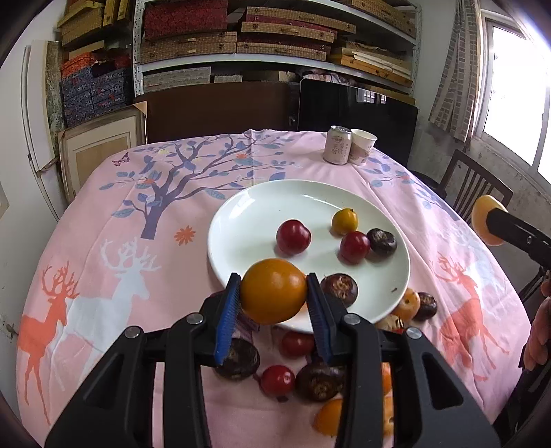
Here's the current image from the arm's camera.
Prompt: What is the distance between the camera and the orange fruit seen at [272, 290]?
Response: 10.3 cm.

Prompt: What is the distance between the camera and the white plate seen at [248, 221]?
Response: 29.4 cm.

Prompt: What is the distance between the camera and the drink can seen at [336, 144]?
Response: 46.8 cm.

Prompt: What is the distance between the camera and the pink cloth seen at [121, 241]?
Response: 25.4 cm.

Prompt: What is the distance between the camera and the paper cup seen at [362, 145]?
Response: 47.1 cm.

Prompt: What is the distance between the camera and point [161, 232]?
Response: 28.2 cm.

